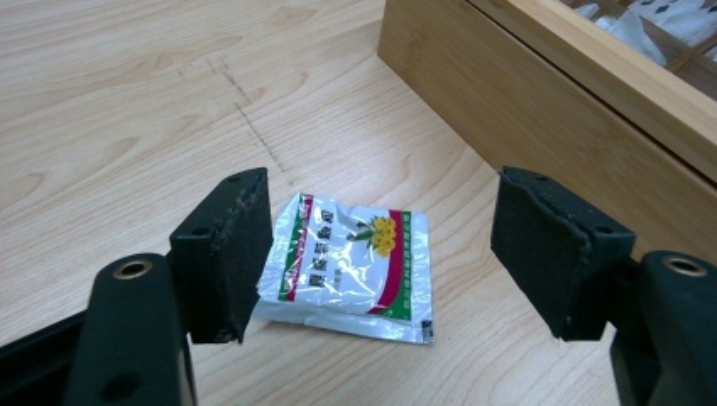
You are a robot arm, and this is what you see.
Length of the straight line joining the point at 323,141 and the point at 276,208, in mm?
about 55 mm
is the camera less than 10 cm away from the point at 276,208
no
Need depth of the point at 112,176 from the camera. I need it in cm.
about 20.2 cm
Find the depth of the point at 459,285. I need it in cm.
about 18.9 cm
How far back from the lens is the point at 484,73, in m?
about 0.202 m
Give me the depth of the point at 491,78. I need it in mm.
about 200 mm
